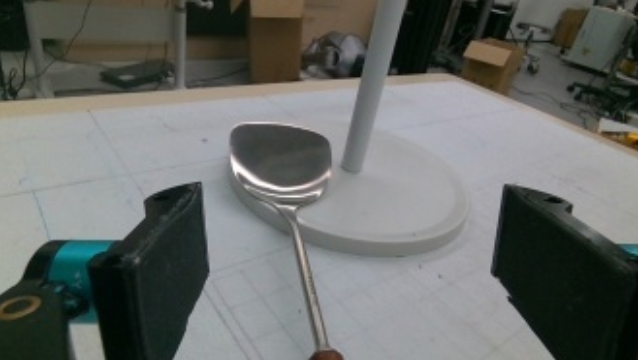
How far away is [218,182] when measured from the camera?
340 mm

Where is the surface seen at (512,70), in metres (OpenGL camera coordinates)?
(1.347, 0.761, -2.964)

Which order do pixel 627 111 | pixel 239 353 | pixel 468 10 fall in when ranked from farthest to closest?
pixel 468 10, pixel 627 111, pixel 239 353

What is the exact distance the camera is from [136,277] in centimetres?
6.6

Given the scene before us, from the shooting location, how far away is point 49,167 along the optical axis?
0.320 metres

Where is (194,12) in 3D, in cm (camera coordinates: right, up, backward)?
(-75.7, 102.1, -256.3)

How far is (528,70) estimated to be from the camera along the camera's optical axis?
396.2 centimetres

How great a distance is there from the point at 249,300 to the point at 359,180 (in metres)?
0.157

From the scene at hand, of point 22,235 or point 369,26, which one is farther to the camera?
point 369,26

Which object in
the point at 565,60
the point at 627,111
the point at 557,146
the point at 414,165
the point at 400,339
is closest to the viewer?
the point at 400,339

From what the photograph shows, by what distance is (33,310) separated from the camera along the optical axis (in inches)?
2.32

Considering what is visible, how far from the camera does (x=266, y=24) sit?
7.402 ft

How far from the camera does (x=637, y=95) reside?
346.1cm

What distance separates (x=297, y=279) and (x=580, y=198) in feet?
1.081

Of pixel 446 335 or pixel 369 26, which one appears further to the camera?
pixel 369 26

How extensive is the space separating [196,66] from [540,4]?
11.272ft

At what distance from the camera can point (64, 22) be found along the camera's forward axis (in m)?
1.762

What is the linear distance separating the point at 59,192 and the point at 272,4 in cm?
208.1

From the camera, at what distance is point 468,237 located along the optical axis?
1.092 ft

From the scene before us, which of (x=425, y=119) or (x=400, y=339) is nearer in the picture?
(x=400, y=339)

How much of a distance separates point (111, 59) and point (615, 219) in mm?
2654

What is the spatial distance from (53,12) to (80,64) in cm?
71.2

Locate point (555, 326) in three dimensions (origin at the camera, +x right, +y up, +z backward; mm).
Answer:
(45, -28, -81)
